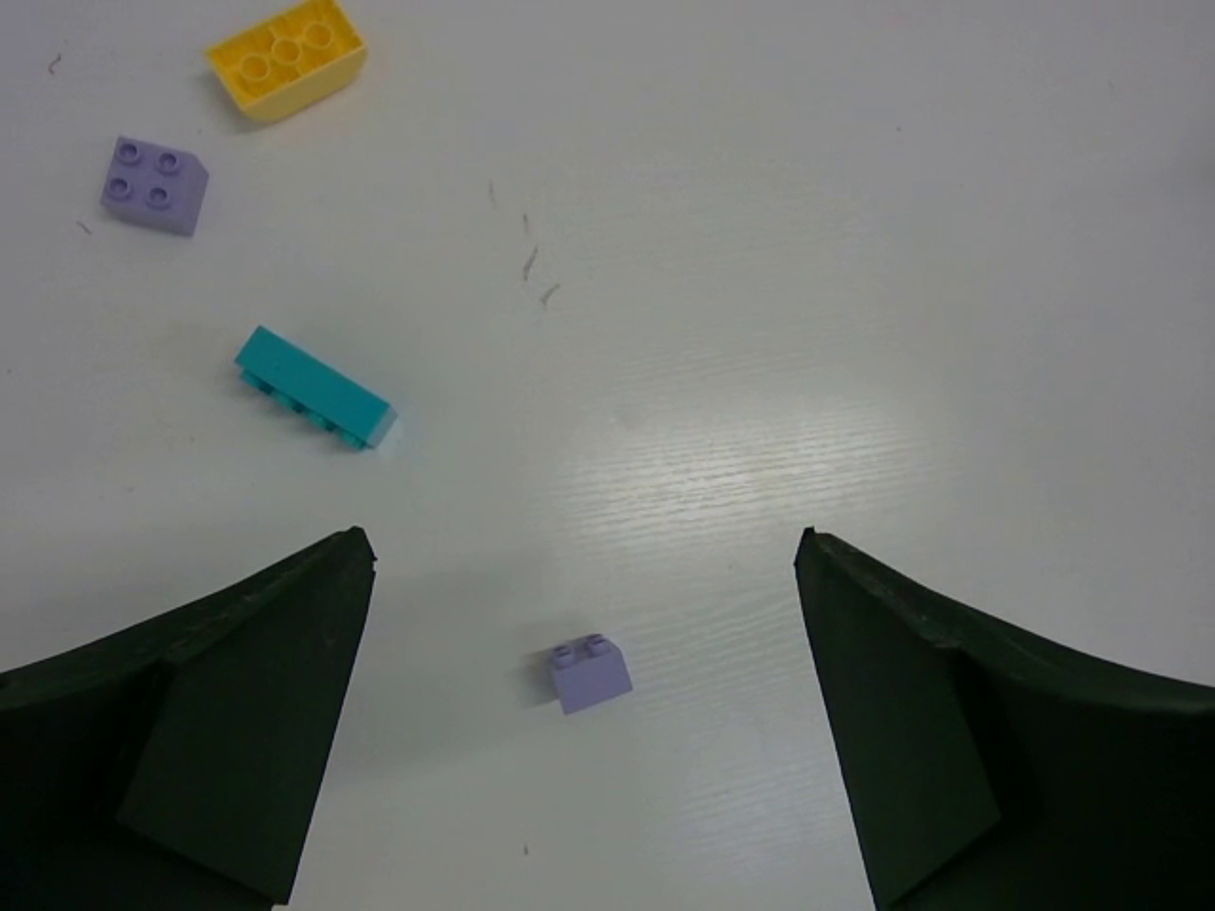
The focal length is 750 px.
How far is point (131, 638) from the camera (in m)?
0.090
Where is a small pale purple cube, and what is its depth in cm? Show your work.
Position in the image: (154, 188)
Endpoints: (145, 224), (165, 147)
Span in pixels = √((165 - 145)² + (224 - 147)²) = 80 px
Real span ≈ 3.4 cm
Depth = focal length × real span / span in pixels = 750 × 3.4 / 80 = 31.9 cm
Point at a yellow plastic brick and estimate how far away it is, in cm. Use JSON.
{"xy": [276, 67], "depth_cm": 33.4}
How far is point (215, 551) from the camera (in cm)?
32.6
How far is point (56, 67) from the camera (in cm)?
33.4
